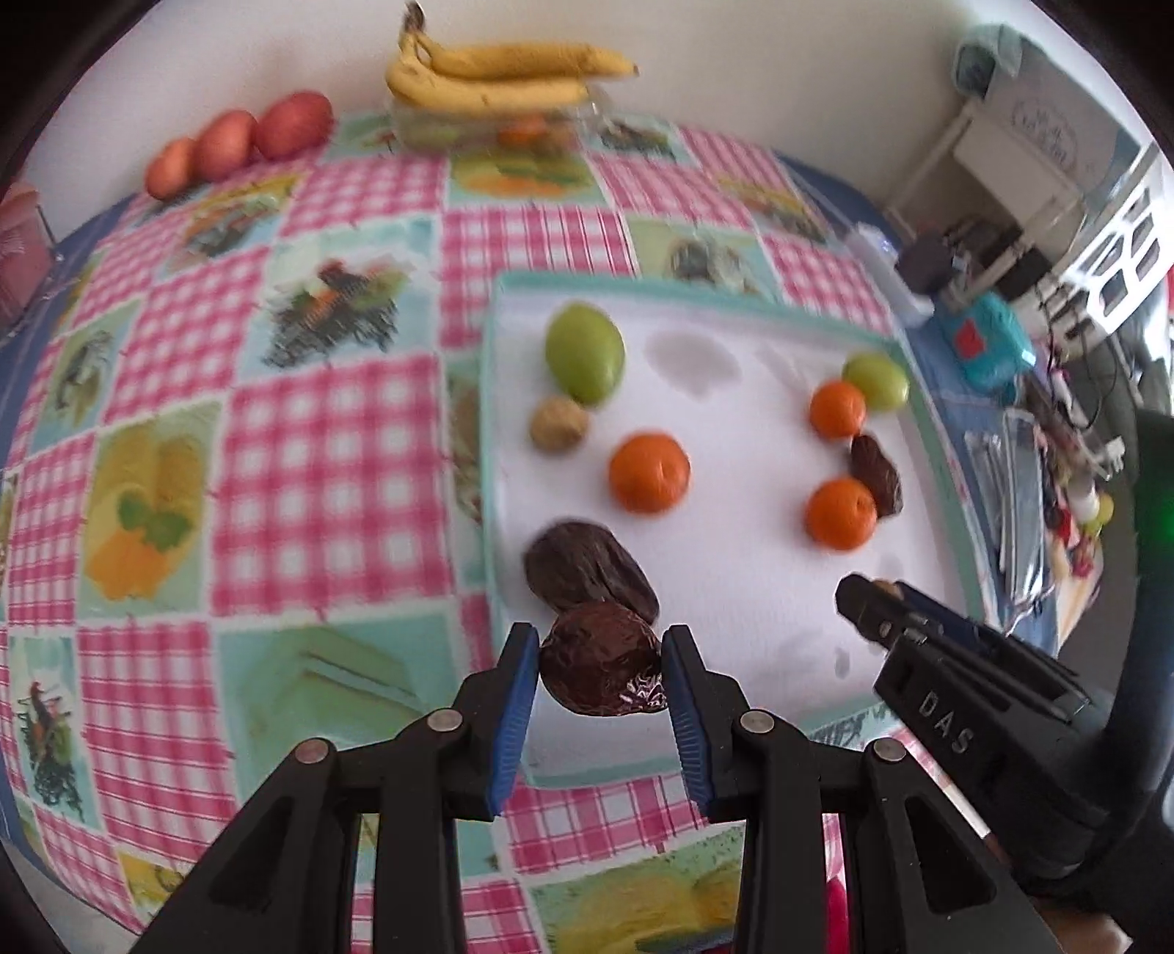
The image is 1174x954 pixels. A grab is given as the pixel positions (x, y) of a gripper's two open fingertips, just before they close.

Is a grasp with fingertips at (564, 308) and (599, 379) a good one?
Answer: No

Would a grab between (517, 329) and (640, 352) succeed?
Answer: Yes

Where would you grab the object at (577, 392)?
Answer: [[517, 379], [637, 402]]

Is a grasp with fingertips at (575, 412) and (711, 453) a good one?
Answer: No

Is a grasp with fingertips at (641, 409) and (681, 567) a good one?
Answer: Yes

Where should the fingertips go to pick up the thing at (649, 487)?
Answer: [[591, 445], [688, 524]]

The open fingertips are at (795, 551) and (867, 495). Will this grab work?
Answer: No

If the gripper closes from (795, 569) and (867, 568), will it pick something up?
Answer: No

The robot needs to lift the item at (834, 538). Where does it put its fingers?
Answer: [[805, 473], [848, 575]]

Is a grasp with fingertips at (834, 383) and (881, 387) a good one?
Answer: No

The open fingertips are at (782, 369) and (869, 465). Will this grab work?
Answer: No

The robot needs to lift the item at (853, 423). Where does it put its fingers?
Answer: [[807, 381], [831, 457]]

